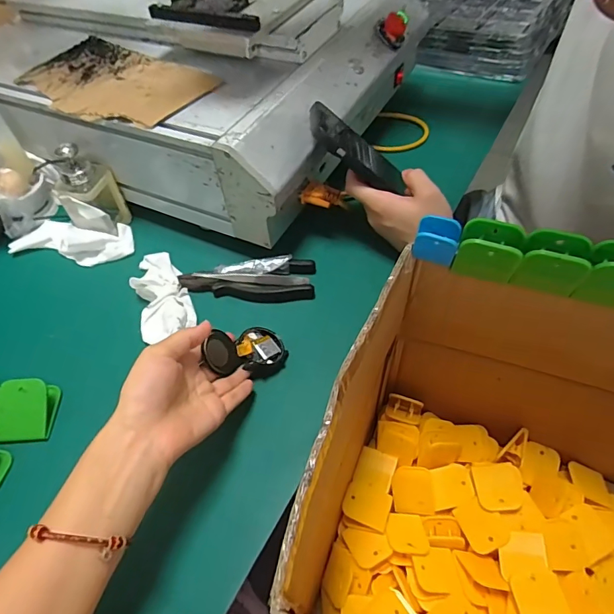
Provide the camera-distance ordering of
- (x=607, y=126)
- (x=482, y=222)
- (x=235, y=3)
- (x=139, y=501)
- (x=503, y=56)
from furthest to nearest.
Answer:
(x=503, y=56) → (x=235, y=3) → (x=607, y=126) → (x=482, y=222) → (x=139, y=501)

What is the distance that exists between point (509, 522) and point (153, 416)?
1.414 feet

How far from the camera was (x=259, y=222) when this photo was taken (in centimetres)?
46.4

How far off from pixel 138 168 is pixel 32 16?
34.5 centimetres

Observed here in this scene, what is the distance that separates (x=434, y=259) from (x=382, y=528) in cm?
32.5

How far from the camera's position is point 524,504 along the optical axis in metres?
0.507

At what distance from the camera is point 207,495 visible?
1.163 ft

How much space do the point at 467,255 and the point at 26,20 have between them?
2.480ft

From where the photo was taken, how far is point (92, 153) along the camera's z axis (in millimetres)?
536

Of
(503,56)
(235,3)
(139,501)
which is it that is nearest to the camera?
(139,501)

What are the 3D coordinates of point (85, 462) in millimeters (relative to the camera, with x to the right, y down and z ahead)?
(-139, 98, 271)

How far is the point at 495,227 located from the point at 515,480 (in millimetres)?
333

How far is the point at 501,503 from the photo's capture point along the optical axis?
507 millimetres

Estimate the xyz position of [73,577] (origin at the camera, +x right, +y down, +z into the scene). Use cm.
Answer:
(-12.9, 15.0, 23.9)

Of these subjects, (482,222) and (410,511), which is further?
(410,511)

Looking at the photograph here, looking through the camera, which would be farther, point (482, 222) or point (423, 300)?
point (423, 300)

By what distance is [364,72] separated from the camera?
0.548 m

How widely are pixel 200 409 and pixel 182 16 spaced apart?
0.450 meters

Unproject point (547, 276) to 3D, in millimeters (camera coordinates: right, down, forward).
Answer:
(189, -24, 347)

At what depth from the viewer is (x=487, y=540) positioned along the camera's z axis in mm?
499

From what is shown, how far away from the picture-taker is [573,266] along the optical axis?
329 millimetres

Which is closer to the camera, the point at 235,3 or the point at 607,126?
the point at 607,126

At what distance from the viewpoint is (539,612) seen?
1.454ft
